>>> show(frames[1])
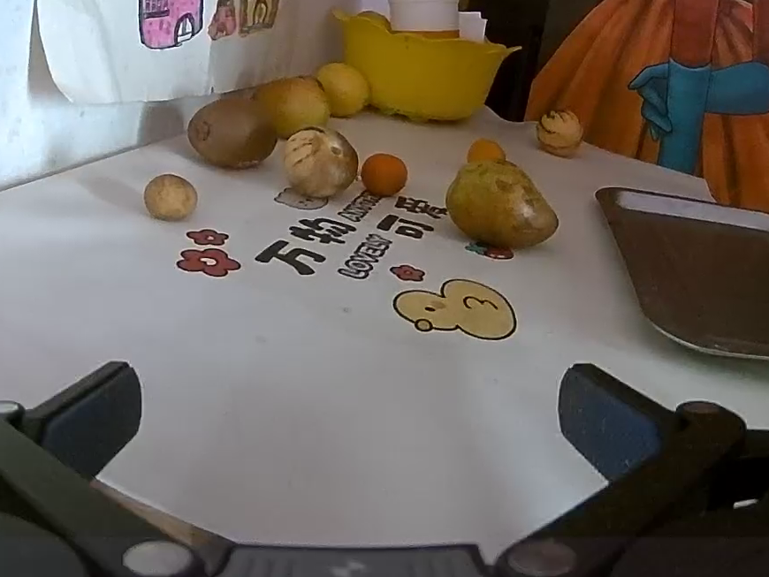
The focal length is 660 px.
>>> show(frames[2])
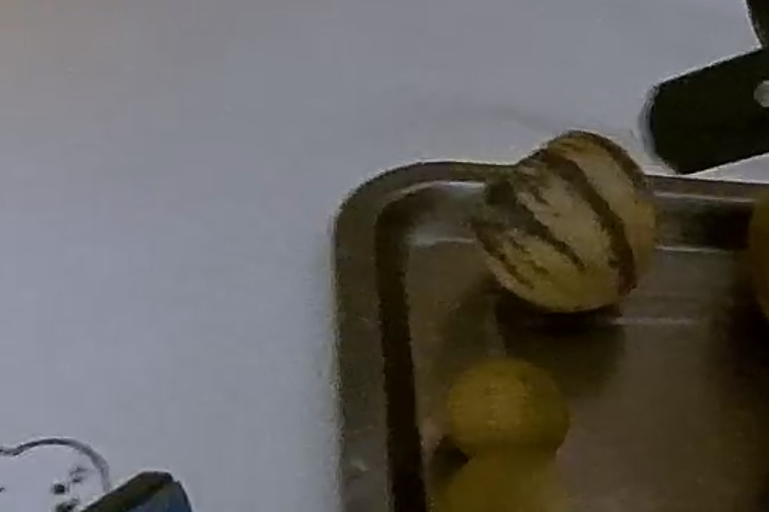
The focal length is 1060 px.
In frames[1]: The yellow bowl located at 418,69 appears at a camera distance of 26.6 in.
